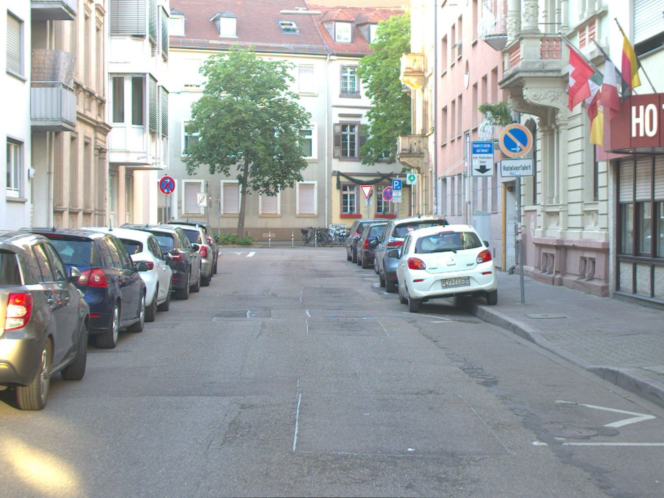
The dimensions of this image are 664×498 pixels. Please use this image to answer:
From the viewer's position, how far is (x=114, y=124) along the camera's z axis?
42.9 m

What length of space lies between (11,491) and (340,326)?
13285 mm

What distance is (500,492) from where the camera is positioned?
8.48m

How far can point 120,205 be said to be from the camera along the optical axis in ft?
147

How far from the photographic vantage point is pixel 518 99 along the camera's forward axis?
39538mm

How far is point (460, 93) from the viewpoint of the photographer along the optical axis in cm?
5405

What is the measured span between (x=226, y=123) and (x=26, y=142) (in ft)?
159

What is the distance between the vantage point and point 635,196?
85.1ft

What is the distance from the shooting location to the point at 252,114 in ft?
260

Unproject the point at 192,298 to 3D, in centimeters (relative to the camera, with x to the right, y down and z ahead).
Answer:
(-279, 99, 2842)

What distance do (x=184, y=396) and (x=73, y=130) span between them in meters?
24.9

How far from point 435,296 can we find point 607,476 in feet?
53.0

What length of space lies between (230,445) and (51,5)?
80.8ft

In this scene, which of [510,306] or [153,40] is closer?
[510,306]

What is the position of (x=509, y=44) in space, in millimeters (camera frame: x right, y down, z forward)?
(4831, -5520, 38733)

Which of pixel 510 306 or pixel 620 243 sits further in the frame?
pixel 620 243

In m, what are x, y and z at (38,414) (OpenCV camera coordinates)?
(-2.41, 1.35, 11.65)

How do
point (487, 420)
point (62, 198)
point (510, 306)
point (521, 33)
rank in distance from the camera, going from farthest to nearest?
point (62, 198) → point (521, 33) → point (510, 306) → point (487, 420)

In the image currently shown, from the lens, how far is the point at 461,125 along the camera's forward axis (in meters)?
53.5

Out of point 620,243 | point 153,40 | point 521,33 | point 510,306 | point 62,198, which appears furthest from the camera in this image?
point 153,40

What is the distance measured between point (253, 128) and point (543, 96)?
4977cm

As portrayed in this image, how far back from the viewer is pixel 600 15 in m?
27.8

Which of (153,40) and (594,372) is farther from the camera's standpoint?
(153,40)
